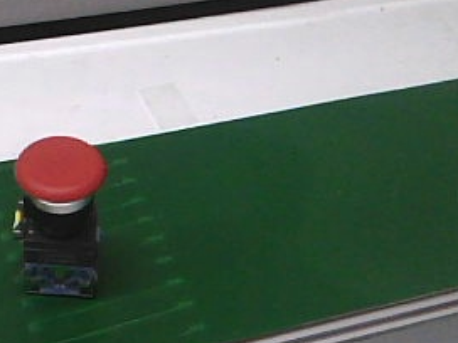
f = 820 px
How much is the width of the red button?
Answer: around 3.8 centimeters
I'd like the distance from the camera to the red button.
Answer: around 34.1 centimeters
